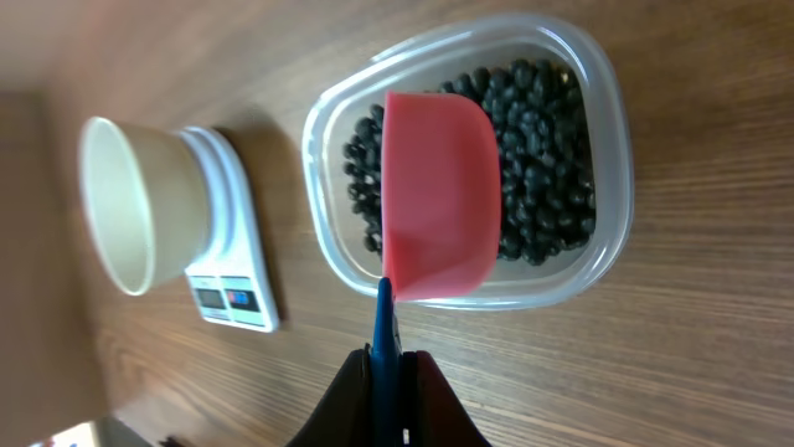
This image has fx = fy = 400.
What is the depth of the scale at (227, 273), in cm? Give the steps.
Actual span ≈ 21.8 cm
Opposite edges: (194, 127), (238, 327)
Span in the image = √((238 - 194)² + (327 - 127)²) = 205 px
Distance from the camera = focal length × actual span / span in the image = 400 × 21.8 / 205 = 42.5 cm
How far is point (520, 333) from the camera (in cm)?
24.8
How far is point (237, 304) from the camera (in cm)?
43.3
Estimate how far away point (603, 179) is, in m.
0.141
